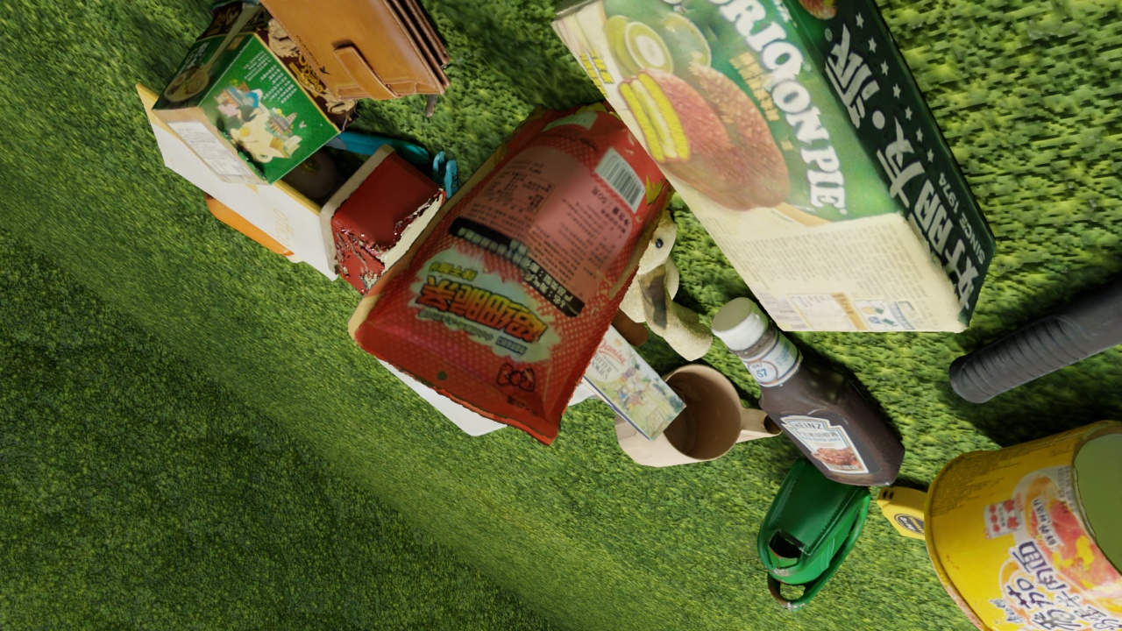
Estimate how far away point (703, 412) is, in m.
0.701
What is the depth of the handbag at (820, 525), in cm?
75.3
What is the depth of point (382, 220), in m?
0.666
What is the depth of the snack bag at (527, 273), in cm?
47.5
